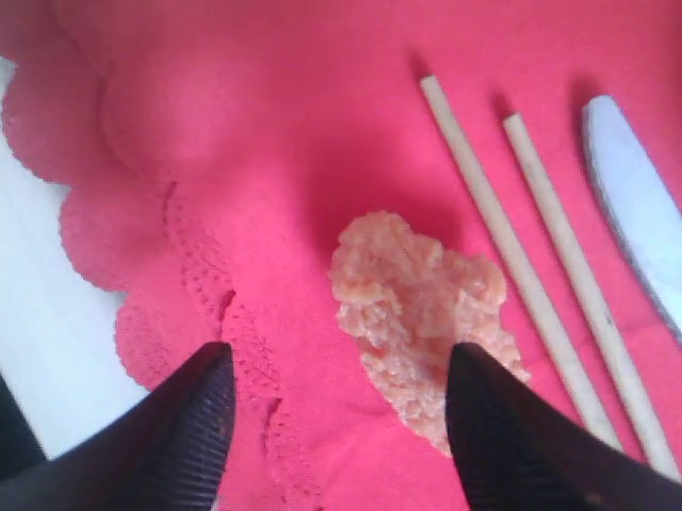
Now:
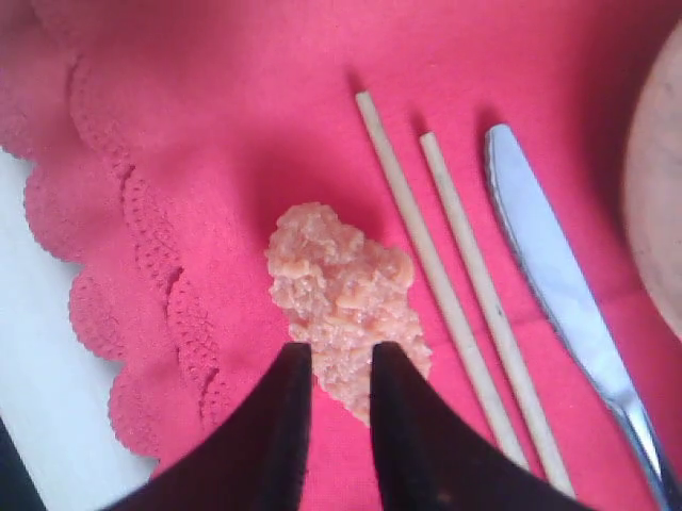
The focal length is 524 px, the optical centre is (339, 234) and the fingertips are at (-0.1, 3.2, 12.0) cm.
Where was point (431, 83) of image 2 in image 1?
[510, 57]
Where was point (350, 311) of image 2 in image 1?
[433, 340]
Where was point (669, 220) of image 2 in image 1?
out of view
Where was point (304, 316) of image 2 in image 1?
[378, 345]
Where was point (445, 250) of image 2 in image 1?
[538, 253]
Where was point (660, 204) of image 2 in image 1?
out of view
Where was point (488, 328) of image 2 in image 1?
[594, 339]
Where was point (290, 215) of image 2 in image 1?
[354, 230]
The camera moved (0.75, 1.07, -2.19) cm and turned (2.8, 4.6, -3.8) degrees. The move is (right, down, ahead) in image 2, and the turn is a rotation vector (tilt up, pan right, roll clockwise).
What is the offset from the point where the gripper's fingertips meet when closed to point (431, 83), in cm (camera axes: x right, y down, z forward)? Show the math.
Match in image 1: (510, 57)
Lens distortion: small
With the camera's turn undone = (510, 57) rotated by (-2.8, -4.6, 3.8) degrees = (472, 99)
Disparity in x = 472 - 431 = 41 px
Pixels from centre = 472 - 339 = 133 px
Depth = (focal length * move right - pixels from centre * move ahead) / disparity = (524 * 0.75 - 133 * (-2.19)) / 41 = (393 - (-291.27)) / 41 = 684.27 / 41 = 16.7 cm
Right of the camera = (x - centre x) * depth / focal length = (431 - 339) * 16.7 / 524 = 2.9 cm
Down from the camera = (y - centre y) * depth / focal length = (83 - 234) * 16.7 / 524 = -4.8 cm
From the fingertips = (right, down, depth) - fingertips = (2.9, -4.8, 16.7) - (-0.1, 3.2, 12.0) = (3.0, -8.0, 4.7) cm
Between the fingers? no
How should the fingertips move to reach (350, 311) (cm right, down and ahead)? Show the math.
Match in image 1: (433, 340)
Lens distortion: small
With the camera's turn undone = (433, 340) rotated by (-2.8, -4.6, 3.8) degrees = (383, 370)
Disparity in y = 370 - 311 = 59 px
Pixels from centre = 370 - 234 = 136 px
Depth = (focal length * move down - pixels from centre * move ahead) / disparity = (524 * 1.07 - 136 * (-2.19)) / 59 = (560.68 - (-297.84)) / 59 = 858.52 / 59 = 14.6 cm
Right of the camera = (x - centre x) * depth / focal length = (350 - 339) * 14.6 / 524 = 0.3 cm
Down from the camera = (y - centre y) * depth / focal length = (311 - 234) * 14.6 / 524 = 2.1 cm
From the fingertips = (right, down, depth) - fingertips = (0.3, 2.1, 14.6) - (-0.1, 3.2, 12.0) = (0.4, -1.1, 2.6) cm
Between the fingers? no
